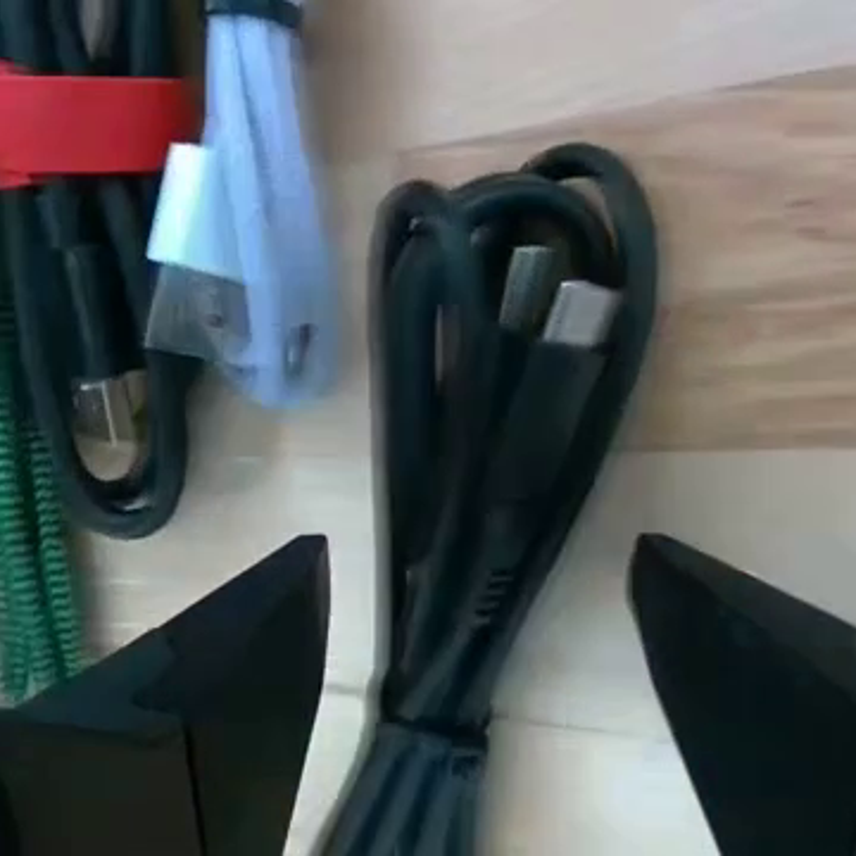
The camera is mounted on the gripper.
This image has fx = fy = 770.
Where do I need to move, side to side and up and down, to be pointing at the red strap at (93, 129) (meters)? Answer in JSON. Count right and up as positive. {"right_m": -0.057, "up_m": 0.059}
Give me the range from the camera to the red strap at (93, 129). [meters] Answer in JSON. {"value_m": 0.110}
